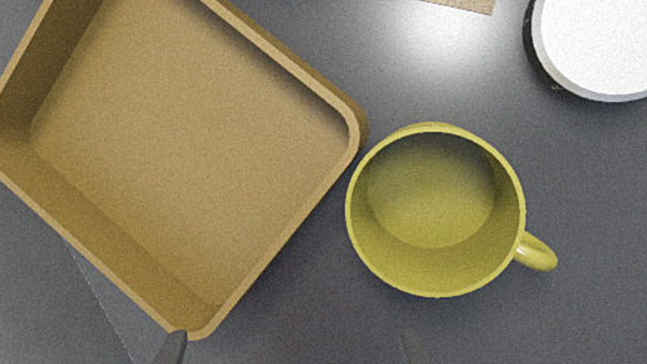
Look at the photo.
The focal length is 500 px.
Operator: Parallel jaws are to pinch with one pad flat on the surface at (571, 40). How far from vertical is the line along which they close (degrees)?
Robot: 0°
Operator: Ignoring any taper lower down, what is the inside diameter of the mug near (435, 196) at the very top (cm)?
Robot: 8 cm
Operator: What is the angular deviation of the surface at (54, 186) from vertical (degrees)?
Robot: 0°
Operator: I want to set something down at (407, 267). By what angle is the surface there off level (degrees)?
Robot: 89°
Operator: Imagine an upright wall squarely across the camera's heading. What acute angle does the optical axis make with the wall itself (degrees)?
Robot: 15°
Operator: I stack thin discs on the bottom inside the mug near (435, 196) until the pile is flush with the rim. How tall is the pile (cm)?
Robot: 7 cm
